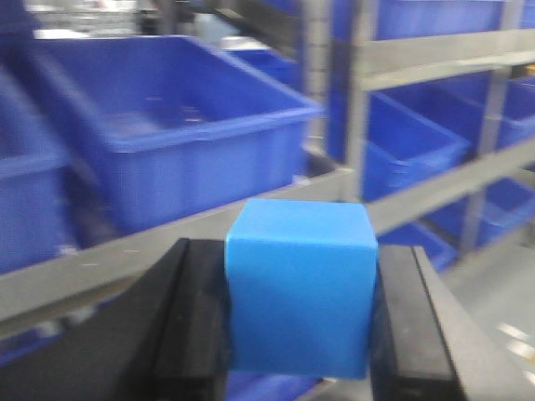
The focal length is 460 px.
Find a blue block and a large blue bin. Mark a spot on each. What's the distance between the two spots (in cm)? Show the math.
Blue block: pixel (300, 258), depth ≈ 9.8 cm
Large blue bin: pixel (180, 132), depth ≈ 63.1 cm
Difference across the image ≈ 16.5 cm
Depth difference = 63.1 - 9.8 = 53.3 cm
Distance = √(difference across the image² + depth difference²) = √(16.5² + 53.3²) = 55.8 cm
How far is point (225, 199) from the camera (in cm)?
75.4
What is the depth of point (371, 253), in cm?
9.8
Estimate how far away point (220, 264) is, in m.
0.100
